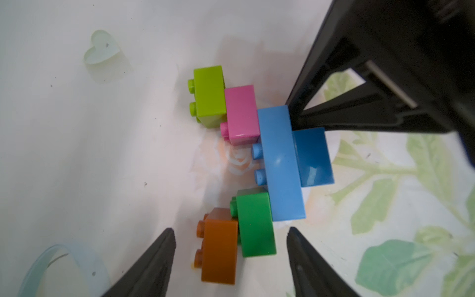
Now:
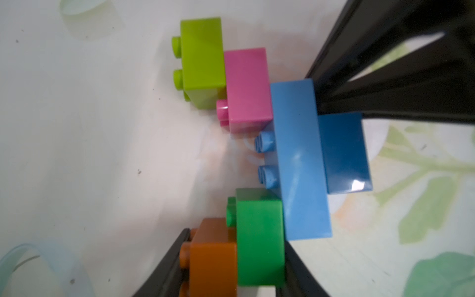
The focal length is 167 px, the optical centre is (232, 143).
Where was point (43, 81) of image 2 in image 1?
[71, 115]
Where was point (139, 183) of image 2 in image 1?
[145, 193]
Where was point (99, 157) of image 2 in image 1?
[114, 173]
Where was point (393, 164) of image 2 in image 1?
[344, 170]
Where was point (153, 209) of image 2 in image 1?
[156, 213]
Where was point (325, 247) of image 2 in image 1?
hidden
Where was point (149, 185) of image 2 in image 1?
[153, 194]
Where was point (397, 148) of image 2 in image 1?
[348, 157]
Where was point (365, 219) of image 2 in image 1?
[324, 215]
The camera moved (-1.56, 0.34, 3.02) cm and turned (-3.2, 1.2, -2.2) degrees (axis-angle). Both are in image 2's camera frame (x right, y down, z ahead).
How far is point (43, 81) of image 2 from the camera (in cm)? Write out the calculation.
Match in image 1: (71, 115)
Lens distortion: small
Without the rotation = (71, 115) rotated by (3.2, -1.2, 2.2) degrees = (63, 98)
Shift in x = 63 - 43 = 20 px
Pixels from centre = 63 - 232 = -169 px
Depth = (focal length × move right - pixels from centre × move ahead) / shift = (167 × (-1.56) - (-169) × 3.02) / 20 = (-260.52 - (-510.38)) / 20 = 249.86 / 20 = 12.5 cm
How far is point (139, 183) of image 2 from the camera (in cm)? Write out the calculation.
Match in image 1: (145, 193)
Lens distortion: small
Without the rotation = (145, 193) rotated by (3.2, -1.2, 2.2) degrees = (140, 180)
Shift in y = 180 - 183 = -3 px, too small to triangulate
Depth ≈ 10.9 cm
